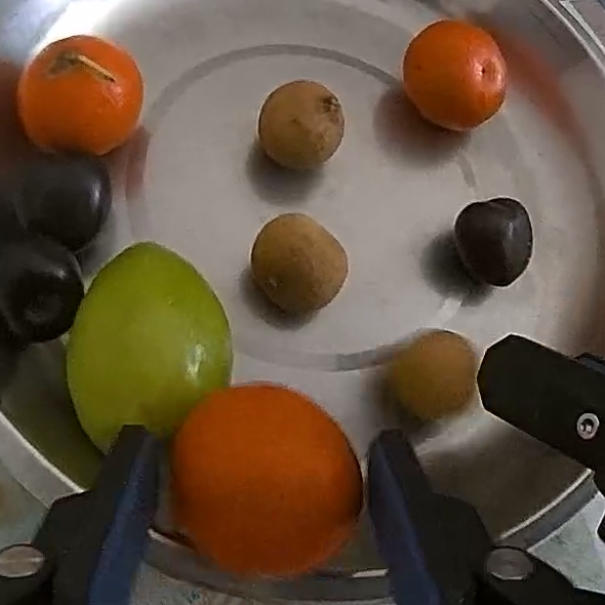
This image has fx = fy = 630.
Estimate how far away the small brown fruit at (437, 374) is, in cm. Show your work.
Actual size: about 2.5 cm
Opposite edges: (404, 408), (469, 343)
Size in the image = sqrt((469 - 404)^2 + (408 - 343)^2) = 92 px
Distance = focal length * actual size / size in the image = 630 * 2.5 / 92 = 17.1 cm
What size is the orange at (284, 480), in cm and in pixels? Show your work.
Actual size: about 3.3 cm
Opposite edges: (170, 480), (360, 480)
Size in the image = 360 - 170 = 190 px
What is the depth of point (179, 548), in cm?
12.0
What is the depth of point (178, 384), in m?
0.13
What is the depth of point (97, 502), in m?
0.09
